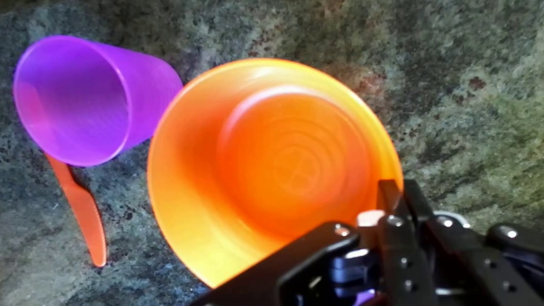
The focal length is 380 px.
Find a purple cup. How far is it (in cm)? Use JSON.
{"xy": [151, 92], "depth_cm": 24.6}
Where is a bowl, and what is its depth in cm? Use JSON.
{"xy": [287, 154], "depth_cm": 20.9}
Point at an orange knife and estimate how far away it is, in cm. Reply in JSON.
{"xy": [84, 212], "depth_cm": 34.4}
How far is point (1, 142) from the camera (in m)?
0.34
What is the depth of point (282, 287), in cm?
9.5
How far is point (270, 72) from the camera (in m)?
0.17
